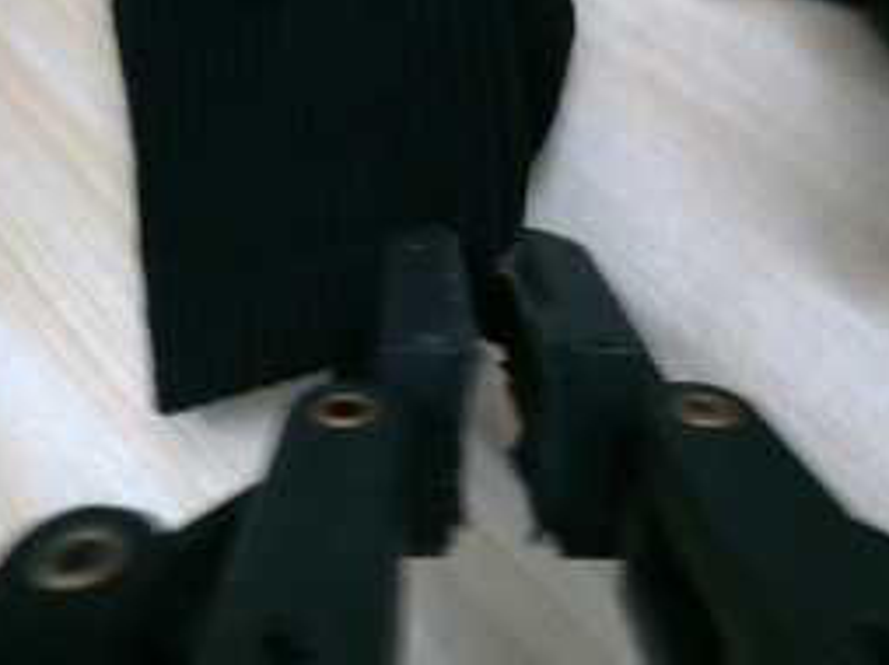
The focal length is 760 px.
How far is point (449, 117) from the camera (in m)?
0.12
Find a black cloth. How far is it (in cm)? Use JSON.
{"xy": [341, 15], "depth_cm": 13.2}
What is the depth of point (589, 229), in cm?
13.3
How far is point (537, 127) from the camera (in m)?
0.13
